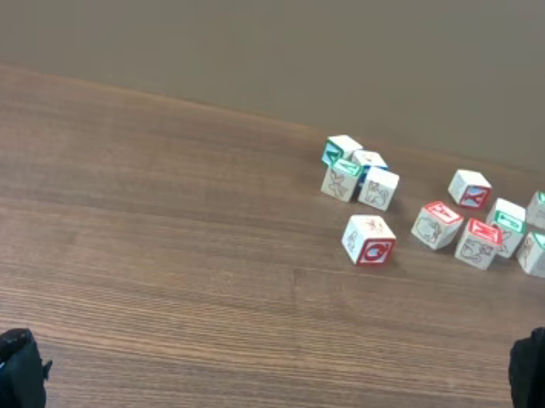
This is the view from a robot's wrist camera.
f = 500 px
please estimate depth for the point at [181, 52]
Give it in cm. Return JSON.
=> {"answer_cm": 58.5}
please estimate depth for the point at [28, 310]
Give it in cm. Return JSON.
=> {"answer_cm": 30.6}
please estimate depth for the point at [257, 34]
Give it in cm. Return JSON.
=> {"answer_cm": 57.5}
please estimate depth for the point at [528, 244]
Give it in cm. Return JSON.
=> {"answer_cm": 46.7}
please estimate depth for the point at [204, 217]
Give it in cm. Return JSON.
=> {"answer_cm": 42.8}
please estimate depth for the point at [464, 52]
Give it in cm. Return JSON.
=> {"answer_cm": 59.1}
